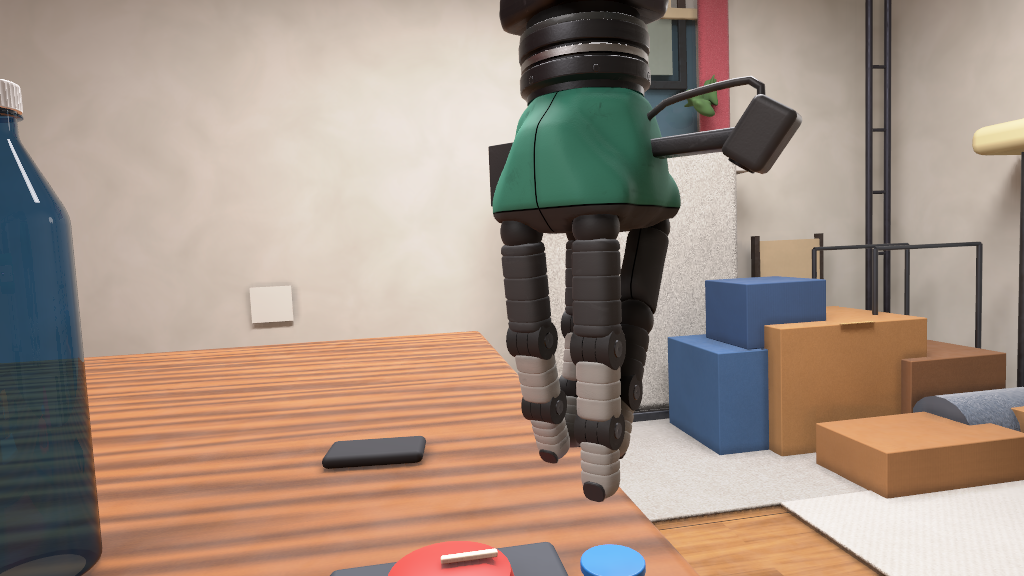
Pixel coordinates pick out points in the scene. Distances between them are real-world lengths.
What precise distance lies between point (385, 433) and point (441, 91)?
273.9cm

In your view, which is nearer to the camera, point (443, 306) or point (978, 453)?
point (978, 453)

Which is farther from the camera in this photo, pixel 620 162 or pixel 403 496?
pixel 403 496

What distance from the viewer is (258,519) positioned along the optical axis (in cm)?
42.6

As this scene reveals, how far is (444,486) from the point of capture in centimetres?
47.1

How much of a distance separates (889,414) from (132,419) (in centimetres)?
276.2

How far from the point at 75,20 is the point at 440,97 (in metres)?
1.735

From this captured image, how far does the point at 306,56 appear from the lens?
2940mm

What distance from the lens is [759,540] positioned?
178.3 cm

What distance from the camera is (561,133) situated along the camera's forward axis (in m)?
0.231

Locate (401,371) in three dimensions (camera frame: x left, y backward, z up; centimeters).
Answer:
(17.6, -92.8, -13.3)

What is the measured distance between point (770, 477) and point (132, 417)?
214.9cm

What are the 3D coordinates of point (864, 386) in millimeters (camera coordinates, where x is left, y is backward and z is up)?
(-1490, -2458, -416)

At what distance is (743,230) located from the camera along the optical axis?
343.1cm

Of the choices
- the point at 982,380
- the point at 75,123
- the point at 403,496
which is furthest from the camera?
the point at 75,123

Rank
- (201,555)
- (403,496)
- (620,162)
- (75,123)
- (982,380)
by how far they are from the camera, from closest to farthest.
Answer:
1. (620,162)
2. (201,555)
3. (403,496)
4. (982,380)
5. (75,123)

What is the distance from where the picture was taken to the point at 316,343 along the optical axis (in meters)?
1.259

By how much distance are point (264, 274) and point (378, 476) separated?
8.975 ft

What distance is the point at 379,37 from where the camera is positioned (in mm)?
2997

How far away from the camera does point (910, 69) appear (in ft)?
10.987

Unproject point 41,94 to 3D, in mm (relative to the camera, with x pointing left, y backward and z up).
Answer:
(2218, -2742, 912)

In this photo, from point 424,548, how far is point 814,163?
3790 millimetres

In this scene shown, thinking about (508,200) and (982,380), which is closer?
(508,200)
